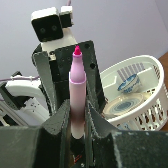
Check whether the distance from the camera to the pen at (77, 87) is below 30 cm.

Yep

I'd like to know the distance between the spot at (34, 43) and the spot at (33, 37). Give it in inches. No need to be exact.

It's about 1 in.

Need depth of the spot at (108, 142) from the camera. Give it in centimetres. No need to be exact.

Roughly 4 cm from the viewpoint.

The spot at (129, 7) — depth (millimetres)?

Looks like 763 mm.

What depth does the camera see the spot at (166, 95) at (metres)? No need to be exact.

I'd estimate 0.50 m.

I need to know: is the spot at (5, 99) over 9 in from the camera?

Yep

